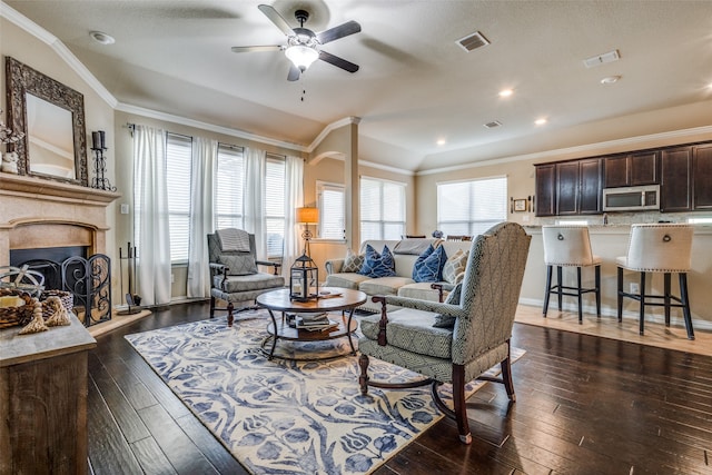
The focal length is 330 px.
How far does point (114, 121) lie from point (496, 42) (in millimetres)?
4752

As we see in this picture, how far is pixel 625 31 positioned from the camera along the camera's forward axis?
3.18 metres

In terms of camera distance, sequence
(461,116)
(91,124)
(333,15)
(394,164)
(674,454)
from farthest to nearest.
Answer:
1. (394,164)
2. (461,116)
3. (91,124)
4. (333,15)
5. (674,454)

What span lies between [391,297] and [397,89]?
349cm

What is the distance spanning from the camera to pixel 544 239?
414cm

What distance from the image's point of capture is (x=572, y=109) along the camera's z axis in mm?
5141

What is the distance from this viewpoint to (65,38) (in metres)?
3.21

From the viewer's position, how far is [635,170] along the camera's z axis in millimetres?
5359

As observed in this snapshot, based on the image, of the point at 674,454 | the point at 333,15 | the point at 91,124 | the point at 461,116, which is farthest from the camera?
the point at 461,116

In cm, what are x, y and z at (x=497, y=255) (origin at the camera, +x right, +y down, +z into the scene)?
(76, 10, 175)

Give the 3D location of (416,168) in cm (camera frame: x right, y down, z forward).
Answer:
(158, -180, 852)

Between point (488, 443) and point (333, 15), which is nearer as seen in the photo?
point (488, 443)

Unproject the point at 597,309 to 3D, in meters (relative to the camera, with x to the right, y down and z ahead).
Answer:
(3.03, 0.91, 4.09)

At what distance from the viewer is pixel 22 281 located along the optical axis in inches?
106

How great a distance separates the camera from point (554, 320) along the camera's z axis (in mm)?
3967

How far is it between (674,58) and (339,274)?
183 inches

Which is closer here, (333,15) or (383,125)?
(333,15)

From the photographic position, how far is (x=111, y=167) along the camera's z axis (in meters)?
4.22

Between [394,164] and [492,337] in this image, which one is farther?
[394,164]

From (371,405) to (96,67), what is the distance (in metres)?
4.55

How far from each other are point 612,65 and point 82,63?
603 cm

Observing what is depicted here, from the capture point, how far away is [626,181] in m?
5.43

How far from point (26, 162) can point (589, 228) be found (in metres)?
6.02
